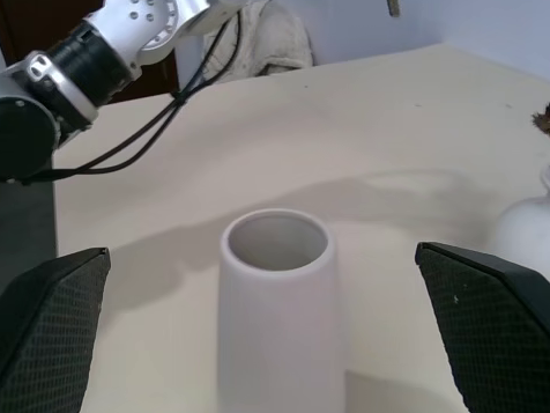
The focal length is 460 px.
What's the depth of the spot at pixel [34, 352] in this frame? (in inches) 2.4 inches.
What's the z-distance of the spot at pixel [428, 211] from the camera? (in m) 0.480 metres.
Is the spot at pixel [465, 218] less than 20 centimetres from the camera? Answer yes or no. No.
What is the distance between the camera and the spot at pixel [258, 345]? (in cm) 22.1 centimetres.
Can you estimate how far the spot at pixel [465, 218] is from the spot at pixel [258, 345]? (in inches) 12.6 inches.
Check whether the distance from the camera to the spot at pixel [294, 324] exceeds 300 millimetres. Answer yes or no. No.
